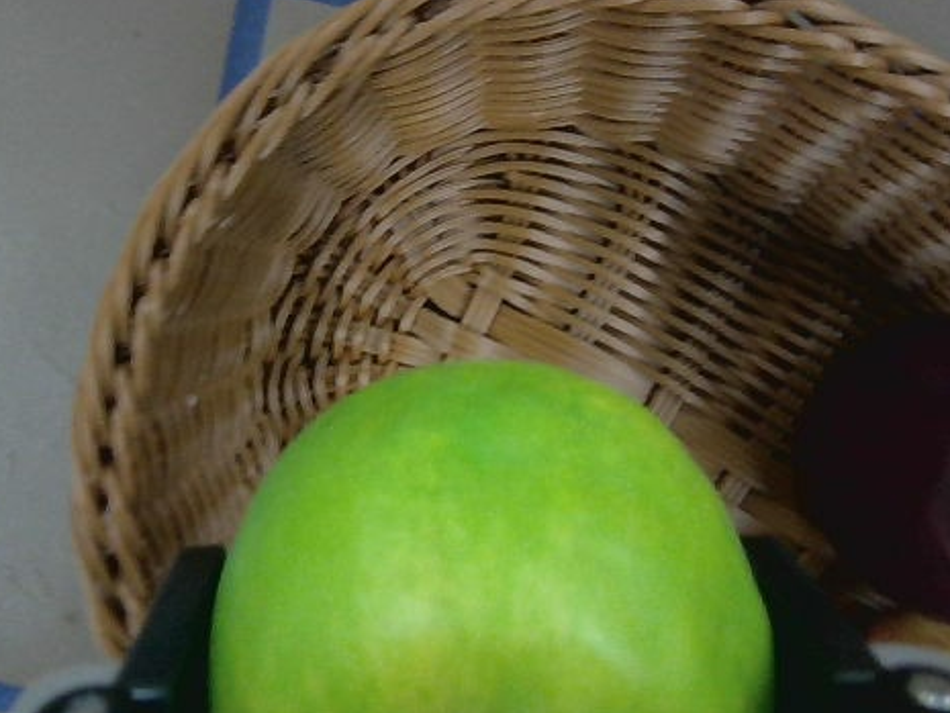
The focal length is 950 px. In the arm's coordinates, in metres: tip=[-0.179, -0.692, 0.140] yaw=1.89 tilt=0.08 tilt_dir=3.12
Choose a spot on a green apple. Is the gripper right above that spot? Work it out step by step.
Green apple: at (487, 540)
Where the gripper would land: (472, 574)
Error right in the picture ≈ 0.000 m
Error up in the picture ≈ 0.018 m
Picture right, in the arm's axes = (cos(yaw), sin(yaw)) = (cos(1.89), sin(1.89)) = (-0.314, 0.949)
Picture up, in the arm's axes = (-sin(yaw), cos(yaw)) = (-0.949, -0.314)
Move = error right × picture right + error up × picture up = 0.000 × (-0.314, 0.949) + 0.018 × (-0.949, -0.314) = (-0.017, -0.006) m
Target = tip + move = (-0.179, -0.692) + (-0.017, -0.006) = (-0.196, -0.698) m
Distance to move = √((-0.017)² + (-0.006)²) = 0.018 m
Lined up (within 0.02 m)? 0.018 < 0.02, so yes
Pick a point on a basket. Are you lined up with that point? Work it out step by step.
Basket: at (636, 166)
Where the gripper would land: (472, 574)
Error right in the picture ≈ 0.061 m
Error up in the picture ≈ 0.072 m
Picture right, in the arm's axes = (cos(yaw), sin(yaw)) = (cos(1.89), sin(1.89)) = (-0.314, 0.949)
Picture up, in the arm's axes = (-sin(yaw), cos(yaw)) = (-0.949, -0.314)
Move = error right × picture right + error up × picture up = 0.061 × (-0.314, 0.949) + 0.072 × (-0.949, -0.314) = (-0.087, 0.035) m
Target = tip + move = (-0.179, -0.692) + (-0.087, 0.035) = (-0.266, -0.657) m
Distance to move = √((-0.087)² + 0.035²) = 0.094 m
Lined up (within 0.02 m)? 0.094 ≥ 0.02, so no
